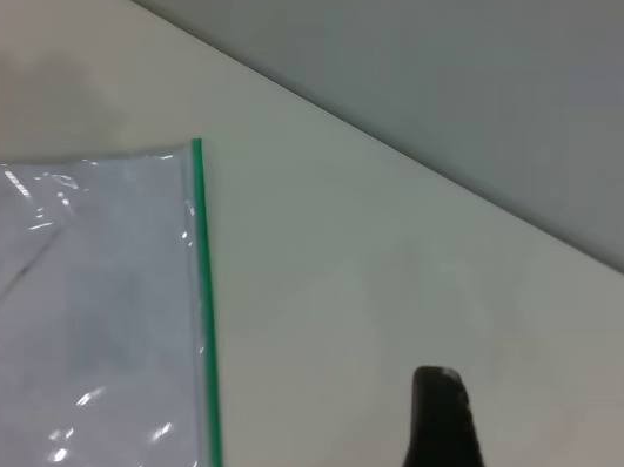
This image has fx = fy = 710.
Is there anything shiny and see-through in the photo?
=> Yes, there is something shiny and see-through on the left side.
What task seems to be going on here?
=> The gripper may be about to handle the item lying on the pale surface, but the photo doesn't show the task clearly.
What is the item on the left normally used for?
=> Holding and storing small things
Find the distance between the bag at <79, 323> and the camera.
=> about 62.4 centimeters
